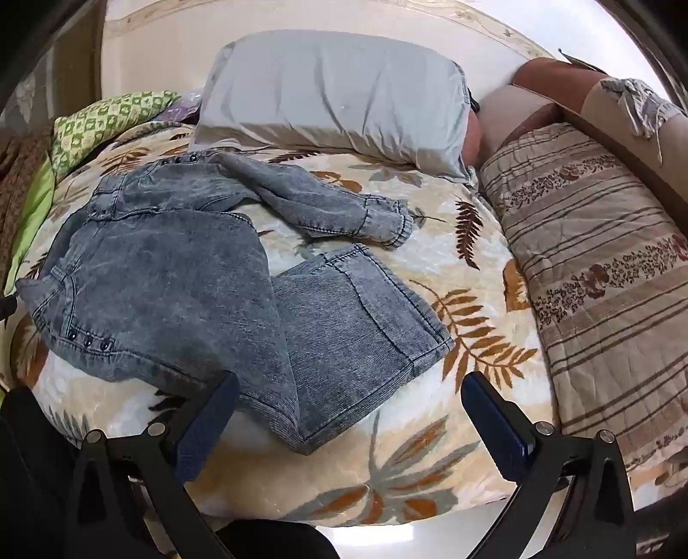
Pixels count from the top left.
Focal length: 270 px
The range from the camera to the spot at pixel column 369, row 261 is 31cm.
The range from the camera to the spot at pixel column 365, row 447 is 19cm.
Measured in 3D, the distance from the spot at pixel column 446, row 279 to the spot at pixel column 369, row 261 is 11cm.
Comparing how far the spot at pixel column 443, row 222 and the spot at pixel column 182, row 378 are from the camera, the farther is the spot at pixel column 443, row 222.
